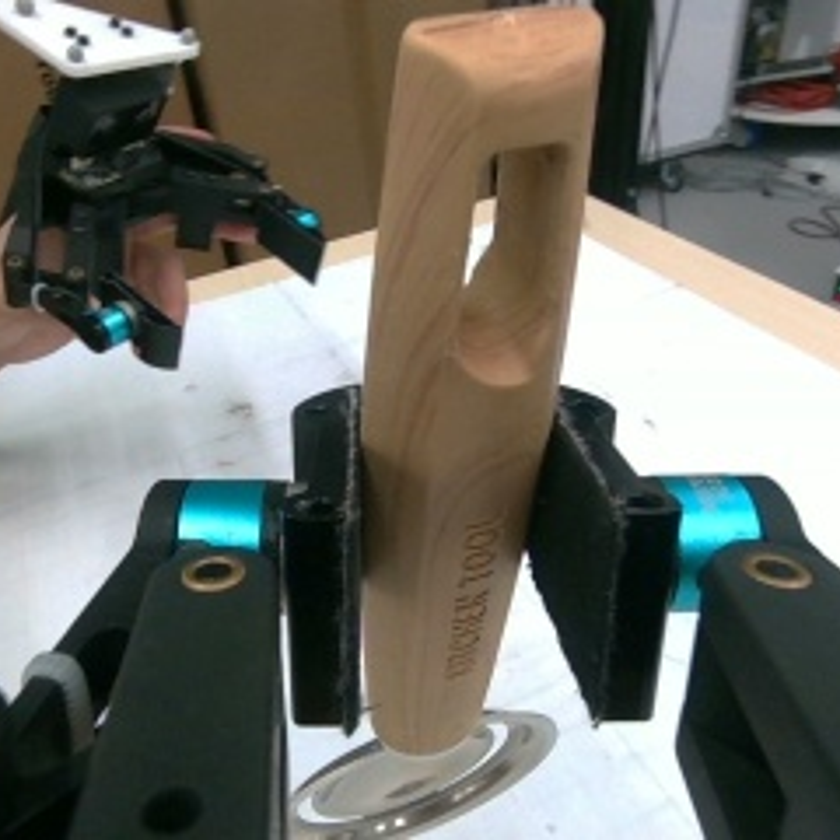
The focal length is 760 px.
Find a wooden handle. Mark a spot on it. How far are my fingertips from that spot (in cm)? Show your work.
Where the fingertips would meet: at (427, 463), depth ~ 11.2 cm
Wooden handle: at (498, 68), depth ~ 6.5 cm
Forward = object depth - fingertip depth = 6.5 - 11.2 = -4.7 cm
Right of the fingertips ~ 0.2 cm
Down from the fingertips ~ -3.7 cm
Distance = sqrt(forward**2 + right**2 + down**2) = sqrt((-4.7)**2 + 0.2**2 + (-3.7)**2) = 6.0 cm
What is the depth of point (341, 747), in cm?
29.8
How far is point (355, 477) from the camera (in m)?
0.085
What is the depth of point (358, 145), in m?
1.926
